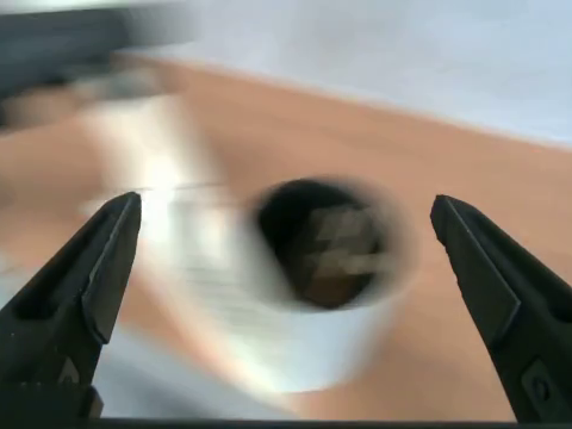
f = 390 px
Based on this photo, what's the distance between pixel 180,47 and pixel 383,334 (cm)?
75.3 cm.
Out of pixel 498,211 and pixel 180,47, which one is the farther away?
Pixel 180,47.
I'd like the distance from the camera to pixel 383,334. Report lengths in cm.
50.5 cm.
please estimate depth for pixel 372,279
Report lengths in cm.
34.1 cm.
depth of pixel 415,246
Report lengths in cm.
59.7 cm.
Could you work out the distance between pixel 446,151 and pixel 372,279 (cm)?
48.5 cm.
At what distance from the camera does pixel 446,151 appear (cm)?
73.7 cm.
